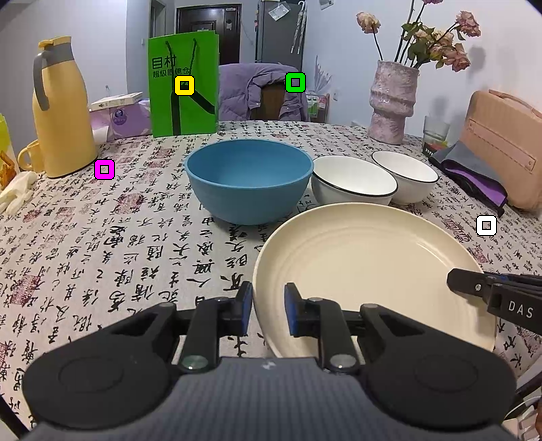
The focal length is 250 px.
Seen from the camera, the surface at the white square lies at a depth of 34 cm.
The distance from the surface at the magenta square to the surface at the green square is 107 cm.
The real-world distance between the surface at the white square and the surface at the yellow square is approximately 73 cm.
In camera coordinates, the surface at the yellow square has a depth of 53 cm.
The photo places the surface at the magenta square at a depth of 42 cm.
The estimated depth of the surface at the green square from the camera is 115 cm.
